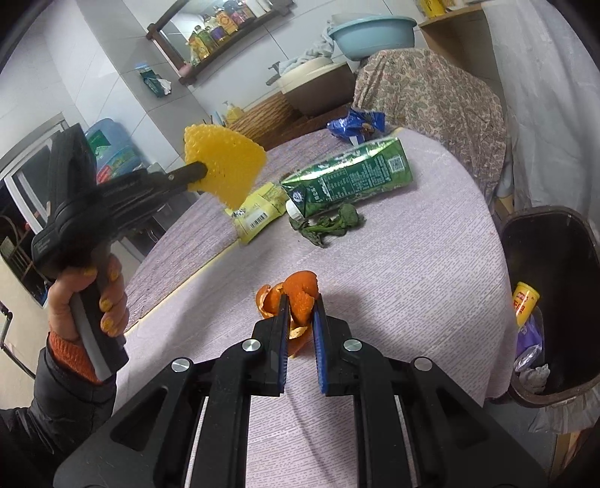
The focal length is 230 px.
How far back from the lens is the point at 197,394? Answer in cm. around 6.3 cm
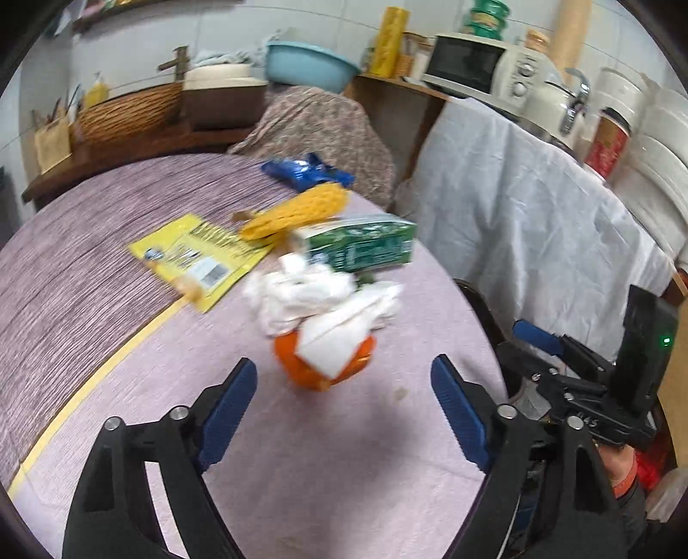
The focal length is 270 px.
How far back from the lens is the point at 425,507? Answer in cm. around 12.6 cm
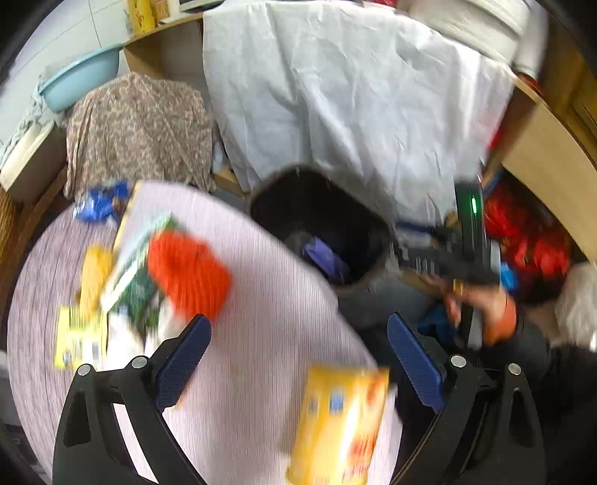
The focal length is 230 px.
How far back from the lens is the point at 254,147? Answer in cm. around 61.0 cm
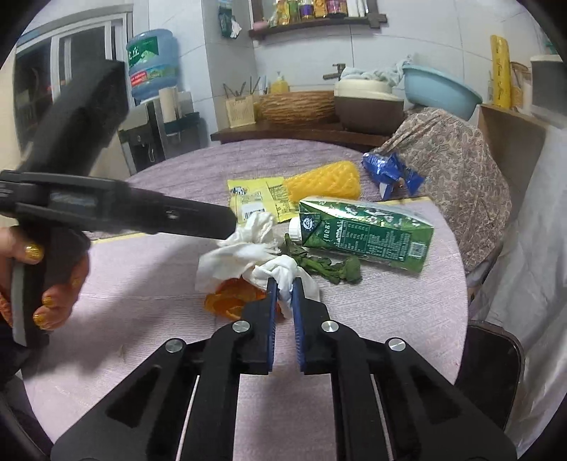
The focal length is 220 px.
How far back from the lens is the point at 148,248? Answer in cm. around 24.7 cm
